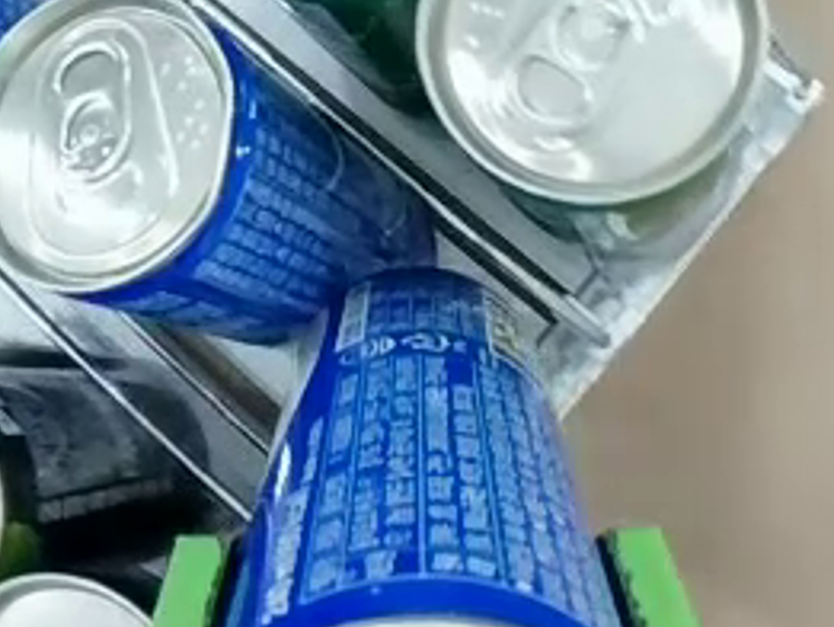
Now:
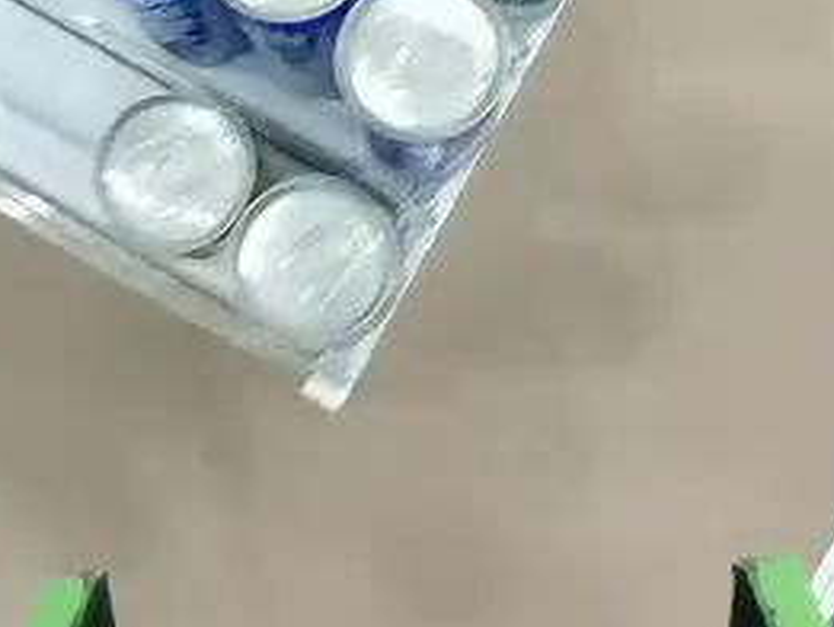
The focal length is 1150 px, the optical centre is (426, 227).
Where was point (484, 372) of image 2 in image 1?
out of view
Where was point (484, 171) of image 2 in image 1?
hidden
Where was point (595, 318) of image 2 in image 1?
out of view
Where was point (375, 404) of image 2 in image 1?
out of view
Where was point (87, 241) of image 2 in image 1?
out of view
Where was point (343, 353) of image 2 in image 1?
out of view
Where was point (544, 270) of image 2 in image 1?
out of view
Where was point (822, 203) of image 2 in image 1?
out of view
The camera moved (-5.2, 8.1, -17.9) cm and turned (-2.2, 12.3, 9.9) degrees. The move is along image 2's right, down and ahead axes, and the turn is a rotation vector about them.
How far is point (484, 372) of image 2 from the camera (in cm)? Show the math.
Match in image 1: out of view, so can't triangulate
Depth: about 48.0 cm
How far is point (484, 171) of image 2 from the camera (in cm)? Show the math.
Match in image 1: hidden, so can't triangulate
Depth: about 48.4 cm
